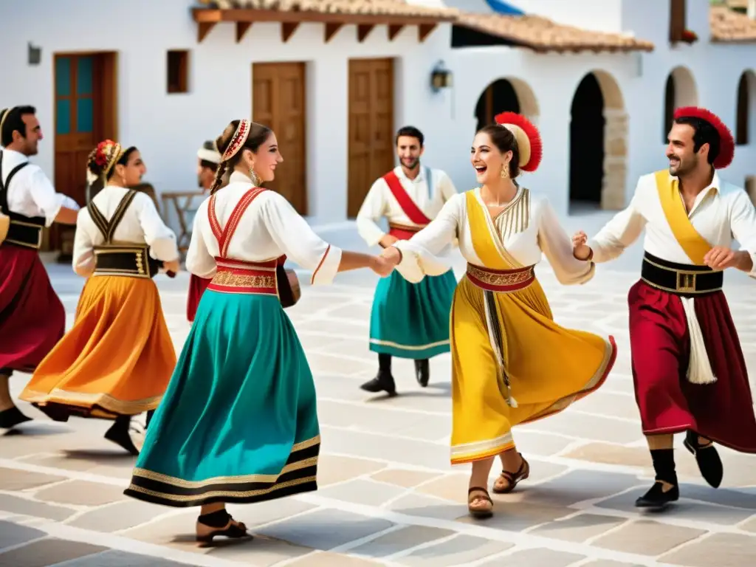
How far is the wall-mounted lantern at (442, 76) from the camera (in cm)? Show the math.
Opposite edges: (439, 60), (439, 90)
Physical size: about 37.1 cm
Apparent size = 90 - 60 = 30 px
Focal length: about 1520 px
Distance = focal length * physical size / apparent size = 1520 * 37.1 / 30 = 1879.7 cm
